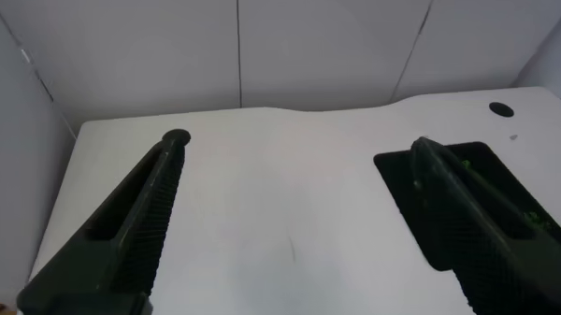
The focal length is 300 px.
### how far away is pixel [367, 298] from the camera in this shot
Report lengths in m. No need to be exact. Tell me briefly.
The distance from the camera to pixel [367, 298] is 0.44 m.

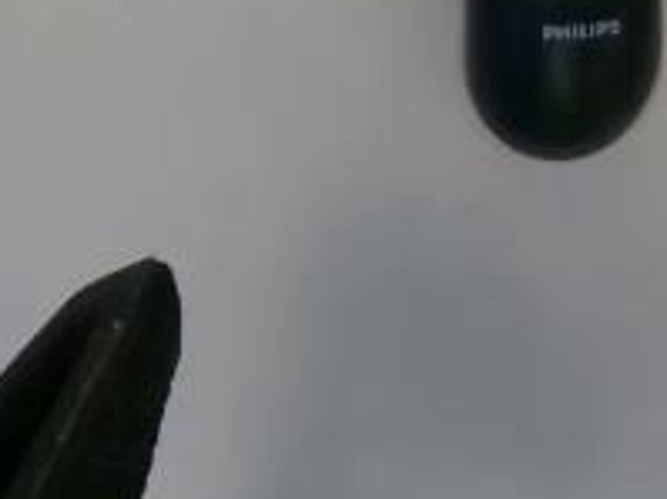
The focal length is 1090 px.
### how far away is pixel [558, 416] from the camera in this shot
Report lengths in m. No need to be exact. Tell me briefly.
The distance from the camera to pixel [558, 416] is 0.33 m.

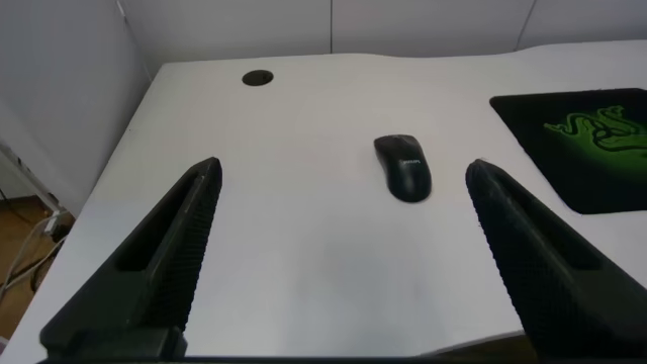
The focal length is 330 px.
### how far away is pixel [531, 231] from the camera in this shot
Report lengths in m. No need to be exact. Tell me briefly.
The distance from the camera to pixel [531, 231] is 0.09 m.

